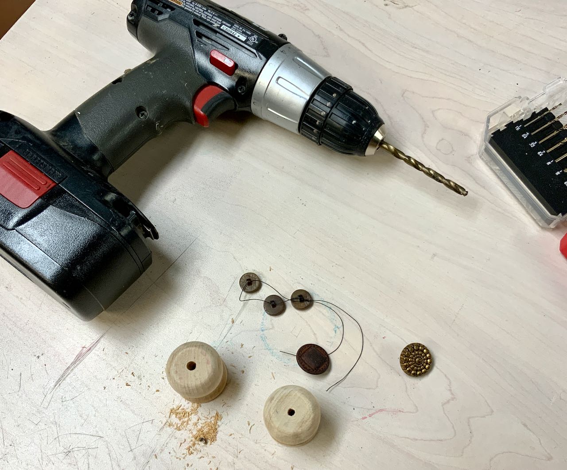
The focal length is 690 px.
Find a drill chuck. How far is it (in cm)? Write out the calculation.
Pixel: (341, 119)
Edge pixels: (311, 99), (378, 145)
Size in the image = √((378 − 311)² + (145 − 99)²) = 81 px
Real size ≈ 6.1 cm
Depth = focal length × real size ÷ size in the image = 690 × 6.1 ÷ 81 = 52.0 cm
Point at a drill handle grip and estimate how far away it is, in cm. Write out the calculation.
Pixel: (138, 101)
Edge pixels: (77, 157), (192, 50)
Size in the image = √((192 − 77)² + (157 − 50)²) = 157 px
Real size ≈ 11.9 cm
Depth = focal length × real size ÷ size in the image = 690 × 11.9 ÷ 157 = 52.3 cm
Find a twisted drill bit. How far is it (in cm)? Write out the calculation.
Pixel: (424, 169)
Edge pixels: (381, 143), (467, 194)
Size in the image = √((467 − 381)² + (194 − 143)²) = 100 px
Real size ≈ 7.5 cm
Depth = focal length × real size ÷ size in the image = 690 × 7.5 ÷ 100 = 51.8 cm
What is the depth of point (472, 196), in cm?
52.5
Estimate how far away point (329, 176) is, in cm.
53.8
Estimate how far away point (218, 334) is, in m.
0.497
